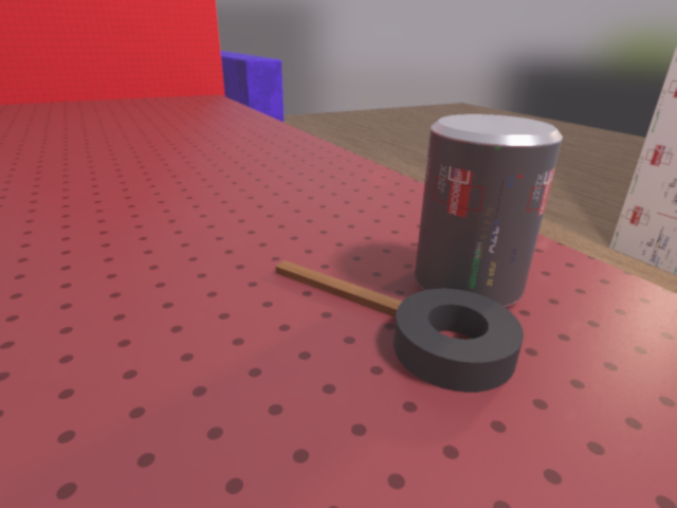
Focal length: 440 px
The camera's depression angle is 27°.
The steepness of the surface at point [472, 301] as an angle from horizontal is 0°.
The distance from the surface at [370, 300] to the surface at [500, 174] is 0.11 meters.
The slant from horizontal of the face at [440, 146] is 90°.
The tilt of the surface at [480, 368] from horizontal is 90°.
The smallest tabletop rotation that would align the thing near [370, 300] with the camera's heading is 57°.
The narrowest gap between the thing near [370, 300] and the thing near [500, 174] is 0.02 meters.
